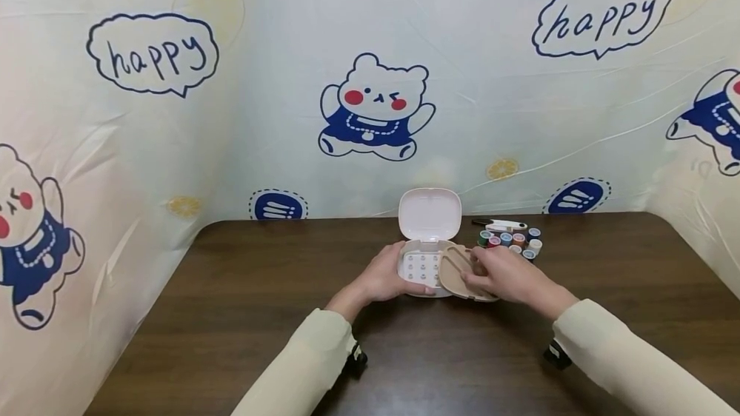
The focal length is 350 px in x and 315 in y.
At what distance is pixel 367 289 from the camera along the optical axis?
503 mm

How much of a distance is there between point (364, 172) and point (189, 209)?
0.34 m

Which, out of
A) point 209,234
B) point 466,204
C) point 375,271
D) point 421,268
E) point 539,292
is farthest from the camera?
point 209,234

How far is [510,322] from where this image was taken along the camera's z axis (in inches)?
21.73

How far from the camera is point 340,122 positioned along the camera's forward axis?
599mm

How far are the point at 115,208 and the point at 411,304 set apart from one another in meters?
0.52

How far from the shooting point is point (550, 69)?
49.5cm

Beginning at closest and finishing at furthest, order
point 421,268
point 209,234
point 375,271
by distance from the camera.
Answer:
point 375,271
point 421,268
point 209,234

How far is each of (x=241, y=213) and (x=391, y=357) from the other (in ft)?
1.57

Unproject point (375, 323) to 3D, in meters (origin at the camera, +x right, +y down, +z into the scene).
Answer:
(0.011, 0.209, 0.573)

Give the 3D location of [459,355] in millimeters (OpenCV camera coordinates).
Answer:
(134, 246, 514)

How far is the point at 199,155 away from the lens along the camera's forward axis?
0.64 m

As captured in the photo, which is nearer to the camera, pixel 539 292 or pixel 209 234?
pixel 539 292

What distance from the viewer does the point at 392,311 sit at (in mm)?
594

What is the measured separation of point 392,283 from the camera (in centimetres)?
52.9

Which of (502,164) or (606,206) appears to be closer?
(502,164)

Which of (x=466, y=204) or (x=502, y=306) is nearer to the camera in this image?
(x=502, y=306)

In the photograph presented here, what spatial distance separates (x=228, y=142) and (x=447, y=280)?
46.4cm

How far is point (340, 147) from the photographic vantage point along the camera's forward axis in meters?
0.64

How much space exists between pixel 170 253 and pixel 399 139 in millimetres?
526

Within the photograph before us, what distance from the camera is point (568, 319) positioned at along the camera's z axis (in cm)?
40.8

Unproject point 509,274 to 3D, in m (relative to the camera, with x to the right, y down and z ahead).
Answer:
(0.200, 0.106, 0.482)

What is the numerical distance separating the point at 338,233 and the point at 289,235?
11.0 centimetres
